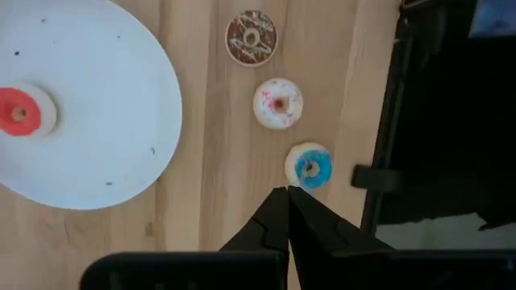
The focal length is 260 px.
> If the photo were cut along a vertical line running between the tiny red donut seen at (18,104) and the tiny pink-white donut seen at (278,97), which piece would hold the tiny red donut seen at (18,104), the left or right one?
Left
> If the camera were pointing due south, would the tiny red donut seen at (18,104) be east or west of the tiny pink-white donut seen at (278,97)?
East
> Would the tiny blue sprinkled donut seen at (309,158) have a bigger row number than the tiny pink-white donut seen at (278,97) in an image array where row 0 is the top?
Yes
